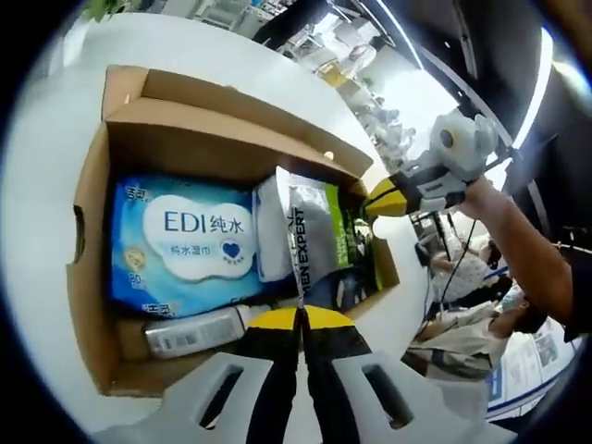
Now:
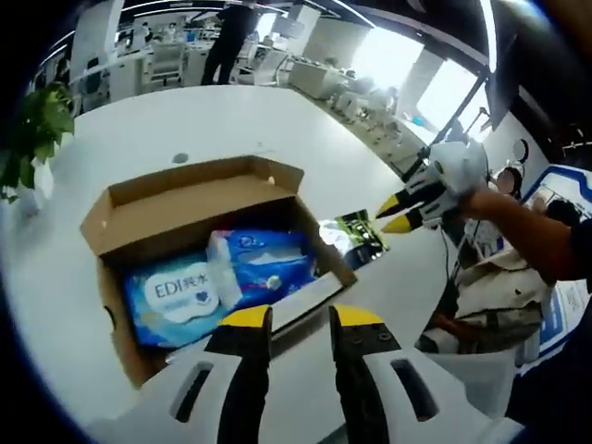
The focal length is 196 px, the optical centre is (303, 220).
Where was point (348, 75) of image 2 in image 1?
[377, 100]
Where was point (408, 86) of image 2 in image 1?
[427, 135]
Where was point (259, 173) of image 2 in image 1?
[314, 144]
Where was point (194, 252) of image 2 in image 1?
[234, 190]
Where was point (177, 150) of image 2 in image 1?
[227, 82]
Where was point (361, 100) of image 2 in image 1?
[379, 128]
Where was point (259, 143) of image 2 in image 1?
[306, 119]
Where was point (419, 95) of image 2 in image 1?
hidden
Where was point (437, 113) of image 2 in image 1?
hidden
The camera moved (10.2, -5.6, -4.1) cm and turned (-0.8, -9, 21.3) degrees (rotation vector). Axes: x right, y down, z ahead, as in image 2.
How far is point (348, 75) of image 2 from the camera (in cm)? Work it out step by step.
In image 1: (377, 100)
Lens distortion: too large to triangulate
Depth ≈ 340.9 cm
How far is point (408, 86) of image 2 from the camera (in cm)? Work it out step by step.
In image 1: (427, 135)
Lens distortion: too large to triangulate
Depth ≈ 323.3 cm
